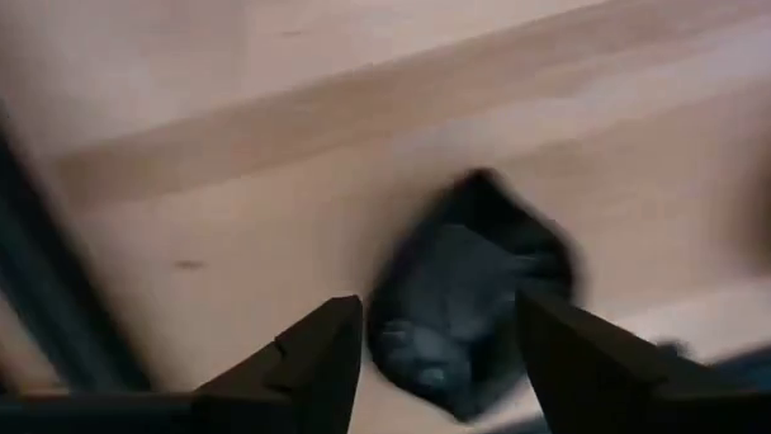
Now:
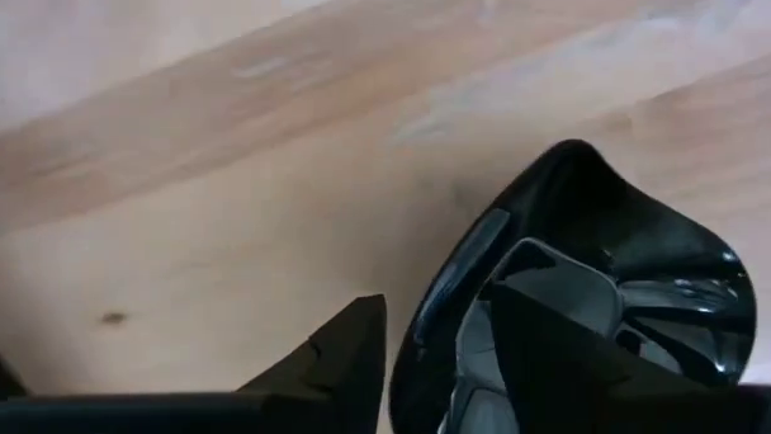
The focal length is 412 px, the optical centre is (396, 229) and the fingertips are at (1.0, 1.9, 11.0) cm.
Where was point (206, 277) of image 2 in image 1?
[251, 243]
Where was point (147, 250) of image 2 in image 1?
[214, 220]
